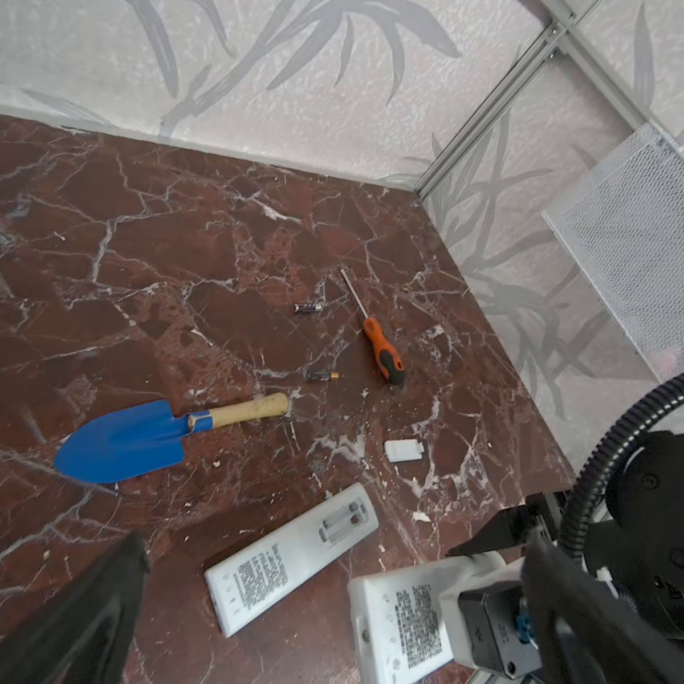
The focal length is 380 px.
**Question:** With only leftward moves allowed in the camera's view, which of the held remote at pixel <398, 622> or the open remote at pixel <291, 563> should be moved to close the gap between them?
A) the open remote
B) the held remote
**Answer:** B

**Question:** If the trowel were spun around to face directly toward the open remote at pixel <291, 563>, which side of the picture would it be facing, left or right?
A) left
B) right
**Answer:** B

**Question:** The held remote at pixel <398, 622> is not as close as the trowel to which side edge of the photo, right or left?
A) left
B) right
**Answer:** A

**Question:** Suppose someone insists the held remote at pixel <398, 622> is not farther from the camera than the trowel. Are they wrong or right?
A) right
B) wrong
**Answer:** A

